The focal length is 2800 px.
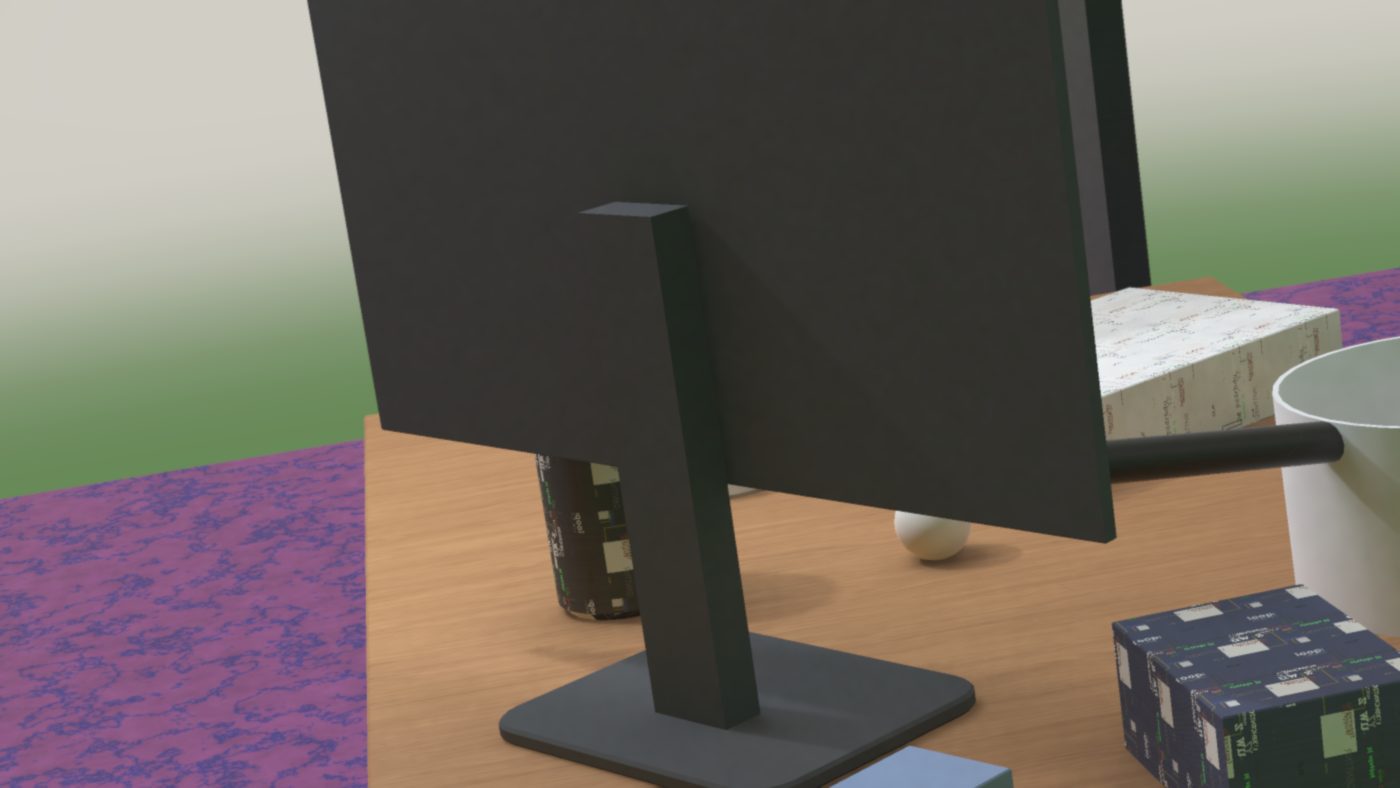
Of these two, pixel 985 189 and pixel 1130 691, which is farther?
pixel 1130 691

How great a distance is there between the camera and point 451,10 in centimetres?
149.1

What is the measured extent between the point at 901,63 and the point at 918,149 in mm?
39

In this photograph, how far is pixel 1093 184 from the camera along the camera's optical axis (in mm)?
3620

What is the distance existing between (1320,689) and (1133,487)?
56.2 cm

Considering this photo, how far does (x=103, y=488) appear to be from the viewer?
6019mm

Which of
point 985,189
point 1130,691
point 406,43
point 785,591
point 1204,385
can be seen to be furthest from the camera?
point 1204,385

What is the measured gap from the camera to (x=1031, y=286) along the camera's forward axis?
4.062 feet

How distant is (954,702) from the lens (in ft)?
4.704

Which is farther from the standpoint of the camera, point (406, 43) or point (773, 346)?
point (406, 43)

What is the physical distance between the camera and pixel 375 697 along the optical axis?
1.596m

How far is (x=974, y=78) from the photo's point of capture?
4.036ft

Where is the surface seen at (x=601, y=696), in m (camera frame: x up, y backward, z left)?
(-0.163, -1.515, 0.053)

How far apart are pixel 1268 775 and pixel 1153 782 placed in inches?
4.24

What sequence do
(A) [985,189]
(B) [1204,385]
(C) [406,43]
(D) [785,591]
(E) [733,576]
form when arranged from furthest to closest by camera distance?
(B) [1204,385]
(D) [785,591]
(C) [406,43]
(E) [733,576]
(A) [985,189]

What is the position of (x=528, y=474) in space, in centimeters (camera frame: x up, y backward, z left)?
(-5.8, -202.3, 12.4)

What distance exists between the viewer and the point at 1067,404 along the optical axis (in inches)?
48.86

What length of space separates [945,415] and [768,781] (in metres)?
0.206

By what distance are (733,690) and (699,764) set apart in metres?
0.056

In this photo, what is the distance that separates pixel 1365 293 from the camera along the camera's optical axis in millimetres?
6121

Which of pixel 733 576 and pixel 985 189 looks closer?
pixel 985 189

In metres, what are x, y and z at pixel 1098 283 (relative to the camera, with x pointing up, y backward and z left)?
(0.145, -3.683, -0.524)

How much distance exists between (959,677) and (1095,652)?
0.085 meters
